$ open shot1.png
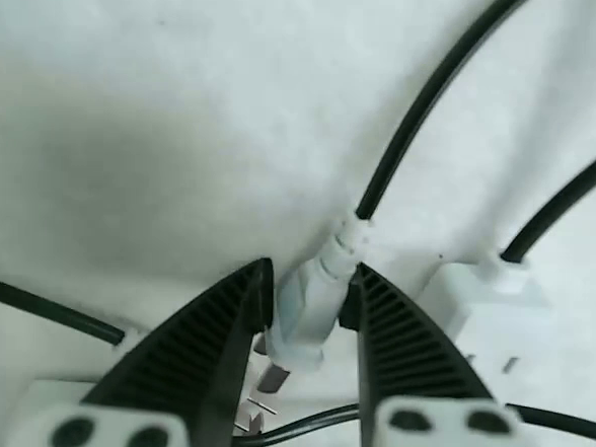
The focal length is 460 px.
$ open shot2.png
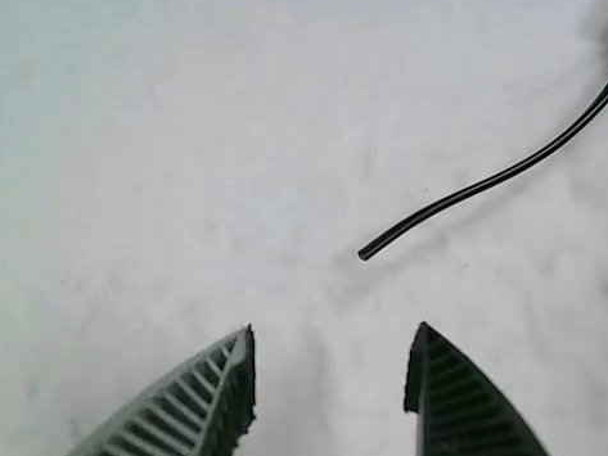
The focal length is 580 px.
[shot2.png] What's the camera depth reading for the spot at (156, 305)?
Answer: 186 millimeters.
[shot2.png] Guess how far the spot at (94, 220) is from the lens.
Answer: 206 millimeters.
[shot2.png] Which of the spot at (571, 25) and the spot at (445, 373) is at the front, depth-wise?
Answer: The spot at (445, 373).
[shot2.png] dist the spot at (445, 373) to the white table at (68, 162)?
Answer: 170 millimeters.
